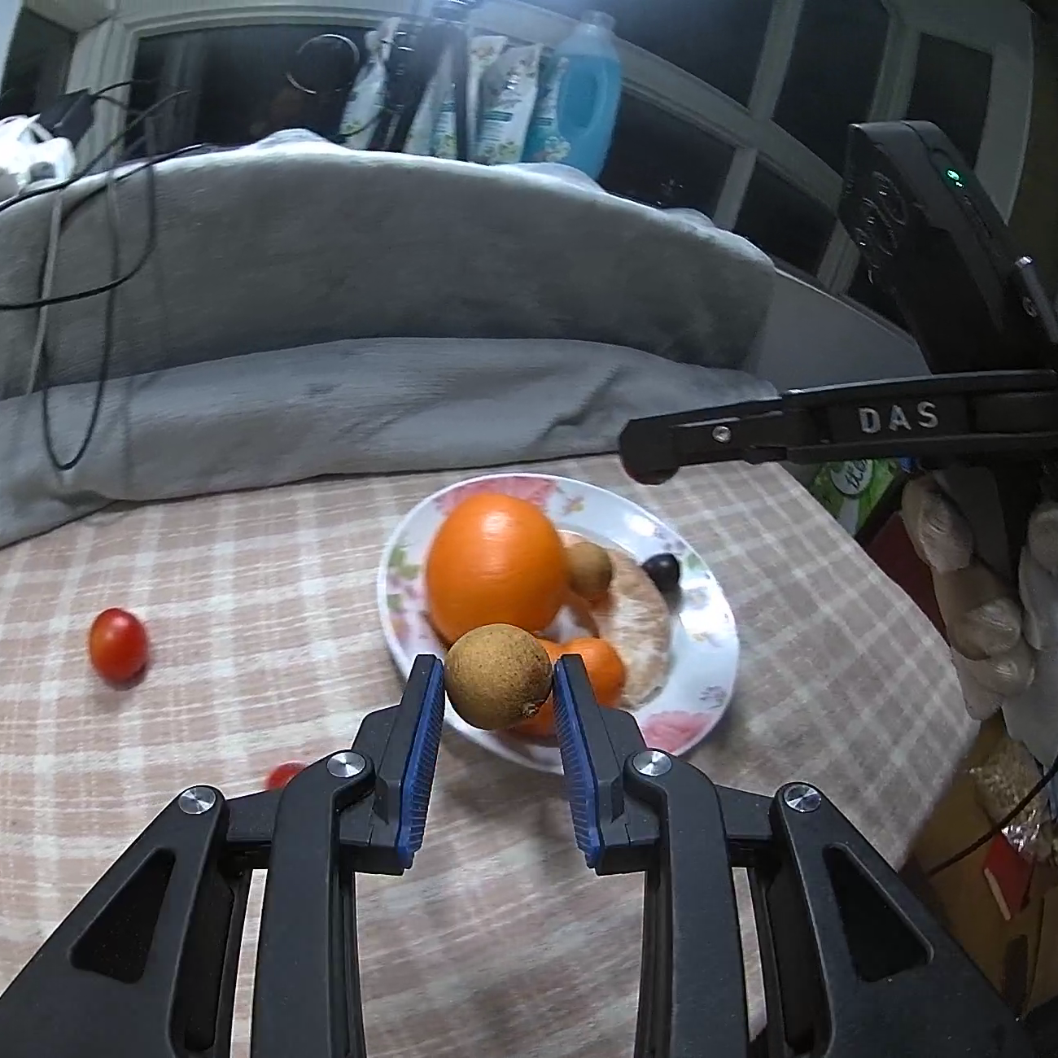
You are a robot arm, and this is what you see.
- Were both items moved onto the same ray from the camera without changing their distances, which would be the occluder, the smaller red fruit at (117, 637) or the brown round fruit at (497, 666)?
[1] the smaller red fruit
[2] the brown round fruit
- [2]
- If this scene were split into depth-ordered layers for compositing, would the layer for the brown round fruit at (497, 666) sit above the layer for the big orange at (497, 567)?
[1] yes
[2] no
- [1]
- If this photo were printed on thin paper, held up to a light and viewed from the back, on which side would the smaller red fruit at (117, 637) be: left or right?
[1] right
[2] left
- [1]
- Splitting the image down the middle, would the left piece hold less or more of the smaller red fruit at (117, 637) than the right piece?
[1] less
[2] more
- [2]
